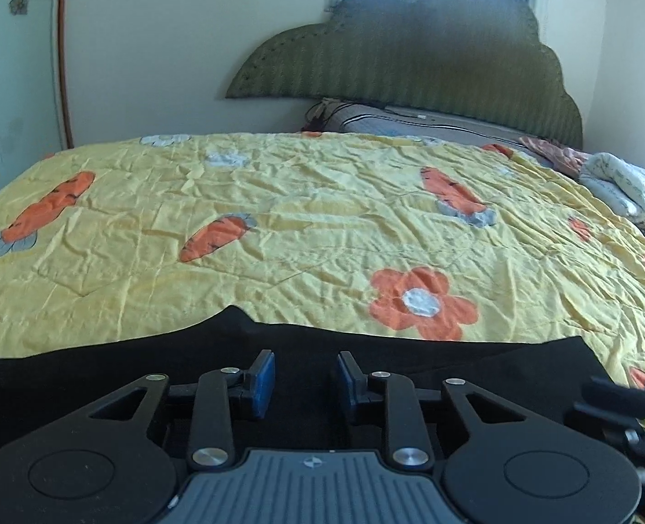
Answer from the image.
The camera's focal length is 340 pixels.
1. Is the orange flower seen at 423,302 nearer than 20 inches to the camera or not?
Yes.
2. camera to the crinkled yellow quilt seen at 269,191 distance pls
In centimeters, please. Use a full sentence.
From the viewpoint of this photo, the crinkled yellow quilt seen at 269,191 is 43.2 centimeters away.
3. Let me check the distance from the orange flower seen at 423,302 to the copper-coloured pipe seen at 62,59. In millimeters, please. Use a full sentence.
The actual distance between the orange flower seen at 423,302 and the copper-coloured pipe seen at 62,59 is close to 1601 millimeters.
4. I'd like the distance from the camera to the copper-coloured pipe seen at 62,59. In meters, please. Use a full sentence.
The camera sees the copper-coloured pipe seen at 62,59 at a depth of 0.912 meters.
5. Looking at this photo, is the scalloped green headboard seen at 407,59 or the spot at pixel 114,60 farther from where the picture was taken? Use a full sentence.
When the scalloped green headboard seen at 407,59 and the spot at pixel 114,60 are compared by camera distance, the farther is the scalloped green headboard seen at 407,59.
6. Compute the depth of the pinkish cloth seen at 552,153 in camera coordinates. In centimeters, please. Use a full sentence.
The pinkish cloth seen at 552,153 is at a depth of 111.5 centimeters.
